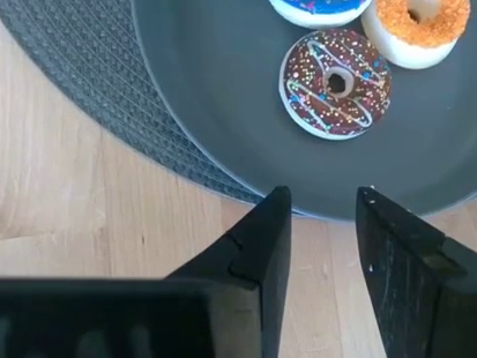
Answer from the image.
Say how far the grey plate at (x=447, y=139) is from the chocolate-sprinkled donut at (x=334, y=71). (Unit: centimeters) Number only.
6.7
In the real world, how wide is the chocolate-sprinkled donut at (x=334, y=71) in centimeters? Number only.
4.7
